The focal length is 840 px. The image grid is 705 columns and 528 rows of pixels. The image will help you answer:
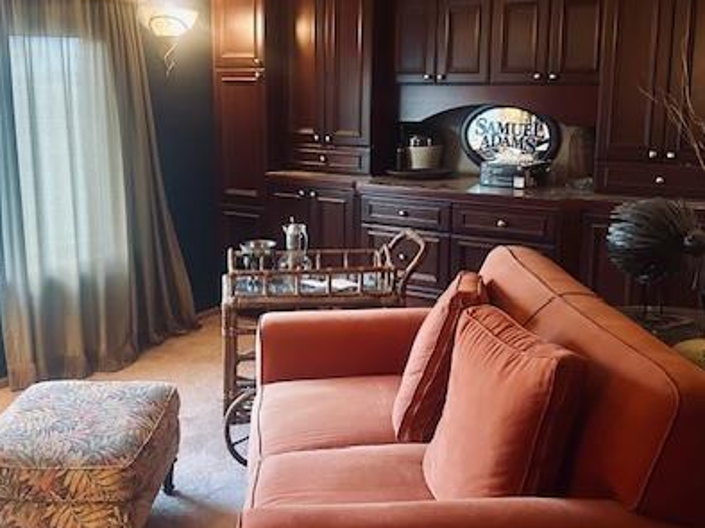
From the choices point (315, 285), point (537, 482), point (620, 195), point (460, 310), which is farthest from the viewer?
point (620, 195)

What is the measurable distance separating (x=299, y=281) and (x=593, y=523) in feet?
6.35

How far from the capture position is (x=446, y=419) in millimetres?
2096

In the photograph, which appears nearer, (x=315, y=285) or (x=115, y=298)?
(x=315, y=285)

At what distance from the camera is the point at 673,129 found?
405 cm

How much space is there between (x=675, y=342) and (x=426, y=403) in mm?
813

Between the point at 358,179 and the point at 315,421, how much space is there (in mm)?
2469

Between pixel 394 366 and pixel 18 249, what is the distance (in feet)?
6.82

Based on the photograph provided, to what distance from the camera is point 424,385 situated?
2.34 metres

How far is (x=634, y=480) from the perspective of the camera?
1667mm

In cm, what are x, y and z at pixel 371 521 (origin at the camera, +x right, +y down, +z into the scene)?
(3, 49, 164)

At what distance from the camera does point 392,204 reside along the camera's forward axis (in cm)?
465

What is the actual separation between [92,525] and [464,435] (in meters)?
1.17

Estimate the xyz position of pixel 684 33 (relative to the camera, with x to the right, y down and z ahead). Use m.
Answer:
(1.54, -1.08, 3.96)

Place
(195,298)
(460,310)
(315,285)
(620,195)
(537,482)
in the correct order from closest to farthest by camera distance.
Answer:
(537,482), (460,310), (315,285), (620,195), (195,298)

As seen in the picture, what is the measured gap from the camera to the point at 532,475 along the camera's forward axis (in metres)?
1.77

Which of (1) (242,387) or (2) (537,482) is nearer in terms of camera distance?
(2) (537,482)

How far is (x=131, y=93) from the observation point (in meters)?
4.41

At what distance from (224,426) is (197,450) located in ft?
0.65

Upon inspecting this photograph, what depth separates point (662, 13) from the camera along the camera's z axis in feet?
13.1

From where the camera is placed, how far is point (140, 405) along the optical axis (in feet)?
8.95

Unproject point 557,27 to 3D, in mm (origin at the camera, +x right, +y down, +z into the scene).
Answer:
(1049, -1214, 4328)

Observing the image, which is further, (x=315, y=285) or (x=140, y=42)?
(x=140, y=42)
